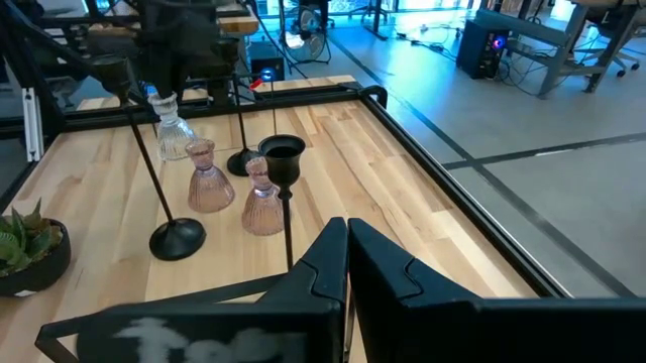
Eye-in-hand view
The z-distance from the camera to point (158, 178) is 0.538 m.
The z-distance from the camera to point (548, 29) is 3.124 m.
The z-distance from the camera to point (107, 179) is 0.600 m.
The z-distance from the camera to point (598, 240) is 1.796 m.
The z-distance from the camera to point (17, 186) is 0.588 m.
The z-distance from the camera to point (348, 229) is 0.097 m.
